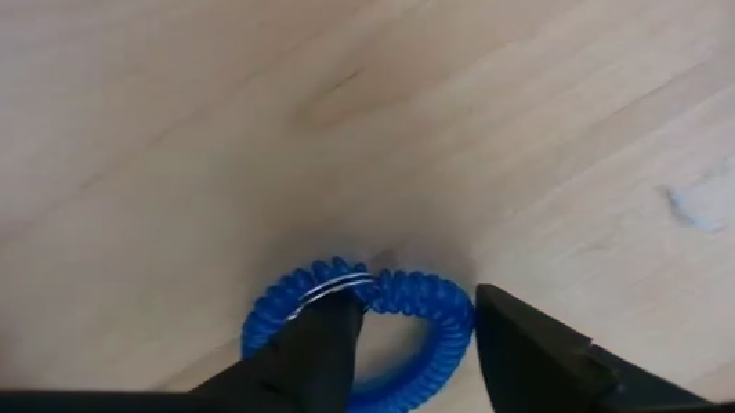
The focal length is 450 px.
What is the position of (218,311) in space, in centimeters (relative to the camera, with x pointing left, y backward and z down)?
(3.1, -9.4, 2.2)

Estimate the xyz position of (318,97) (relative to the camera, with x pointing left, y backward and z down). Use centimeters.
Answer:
(0.9, -8.1, -1.9)

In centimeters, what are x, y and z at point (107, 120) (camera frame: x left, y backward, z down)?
(4.5, -7.8, -1.5)

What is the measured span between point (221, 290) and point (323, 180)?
0.032m

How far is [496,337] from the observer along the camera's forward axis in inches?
3.44

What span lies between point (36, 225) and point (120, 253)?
0.050ft

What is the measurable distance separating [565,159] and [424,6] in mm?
41

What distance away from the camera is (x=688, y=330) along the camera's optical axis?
109 millimetres

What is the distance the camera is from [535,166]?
90mm

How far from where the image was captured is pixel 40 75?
0.075 metres

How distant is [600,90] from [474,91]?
0.081ft

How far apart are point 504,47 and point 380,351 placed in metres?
0.068

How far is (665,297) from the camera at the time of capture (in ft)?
0.343

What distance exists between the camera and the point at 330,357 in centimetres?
7.3

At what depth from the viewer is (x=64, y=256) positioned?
86 mm

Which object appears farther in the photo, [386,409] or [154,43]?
[386,409]

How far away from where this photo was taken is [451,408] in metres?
0.110

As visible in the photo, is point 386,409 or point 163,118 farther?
point 386,409

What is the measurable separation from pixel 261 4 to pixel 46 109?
0.041 metres

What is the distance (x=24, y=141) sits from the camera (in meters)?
0.078

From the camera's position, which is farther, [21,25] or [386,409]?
[386,409]
